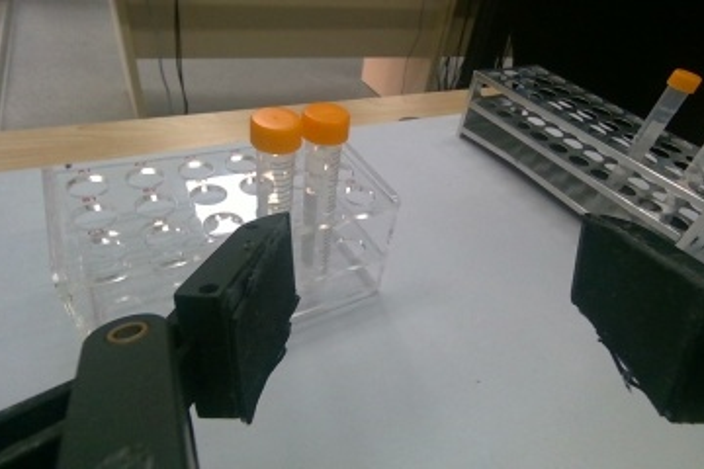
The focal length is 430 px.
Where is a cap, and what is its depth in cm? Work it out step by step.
Location: (274, 122)
Edge pixels: (251, 130), (300, 130)
Size in pixels = 300 - 251 = 49 px
Physical size ≈ 1.9 cm
Depth = focal length · physical size / size in pixels = 430 · 1.9 / 49 = 16.7 cm
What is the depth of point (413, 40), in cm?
167.7
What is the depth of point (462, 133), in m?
0.465
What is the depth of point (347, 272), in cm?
25.5
